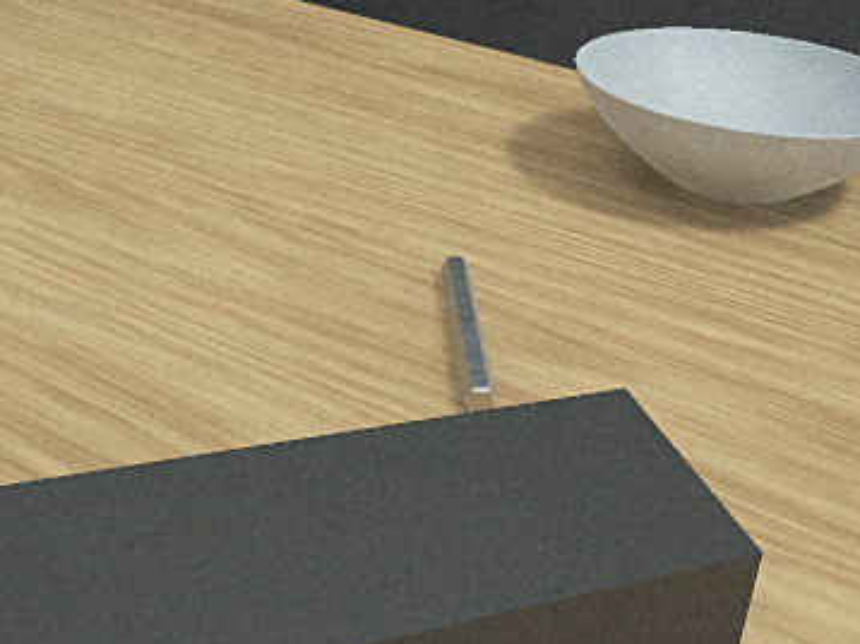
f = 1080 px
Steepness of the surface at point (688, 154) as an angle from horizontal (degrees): 49
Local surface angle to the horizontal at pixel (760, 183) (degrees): 41
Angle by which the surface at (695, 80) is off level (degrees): 46
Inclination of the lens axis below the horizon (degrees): 29
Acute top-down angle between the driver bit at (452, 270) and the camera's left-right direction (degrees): 86
